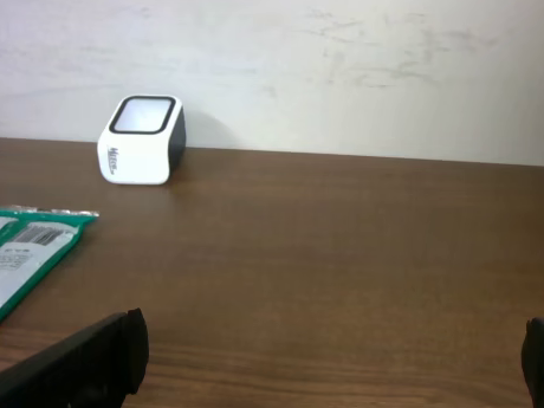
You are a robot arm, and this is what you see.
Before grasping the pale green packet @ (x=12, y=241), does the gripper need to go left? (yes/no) Yes
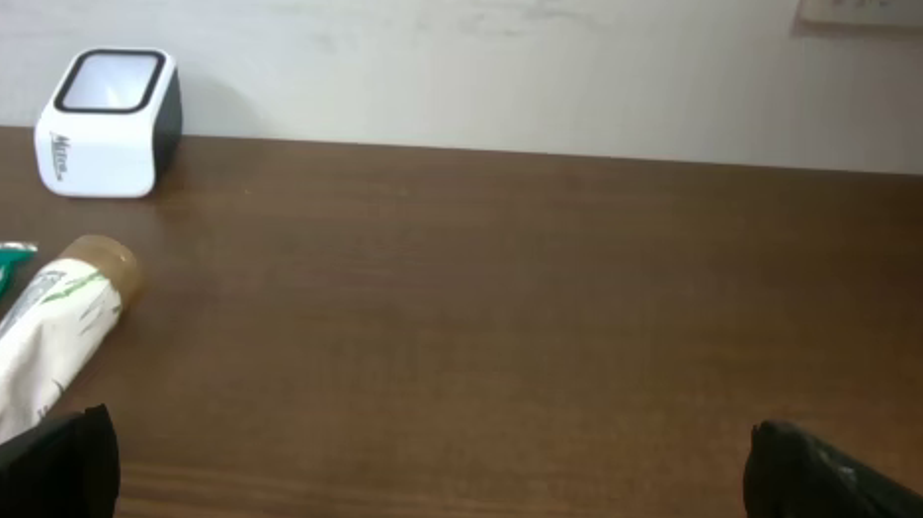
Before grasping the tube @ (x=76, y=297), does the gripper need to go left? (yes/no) Yes
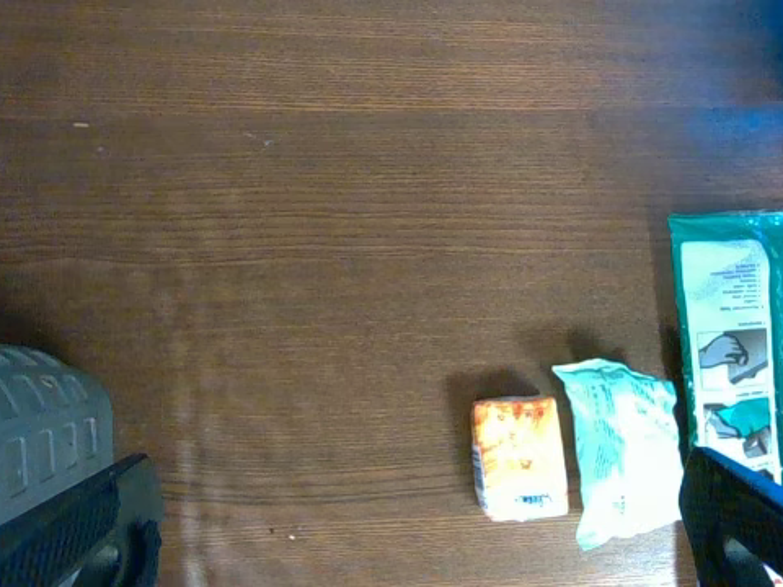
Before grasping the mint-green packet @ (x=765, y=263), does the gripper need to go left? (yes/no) No
